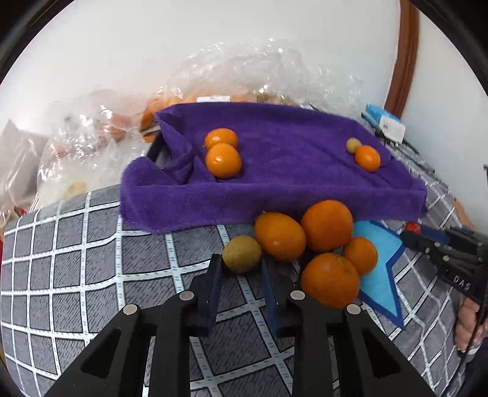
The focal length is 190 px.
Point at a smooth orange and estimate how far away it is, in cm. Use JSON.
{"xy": [331, 279], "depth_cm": 9.4}
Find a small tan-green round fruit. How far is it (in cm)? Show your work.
Pixel: (241, 254)
Edge pixels: (228, 267), (255, 240)
Span in the image = sqrt((255 - 228)^2 + (267 - 240)^2) = 38 px
True span ≈ 2.4 cm
Distance = focal length * true span / span in the image = 190 * 2.4 / 38 = 12.0 cm
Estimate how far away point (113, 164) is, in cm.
18.5
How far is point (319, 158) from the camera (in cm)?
22.0
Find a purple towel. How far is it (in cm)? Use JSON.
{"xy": [297, 163], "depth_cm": 20.6}
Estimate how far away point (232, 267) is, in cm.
11.2
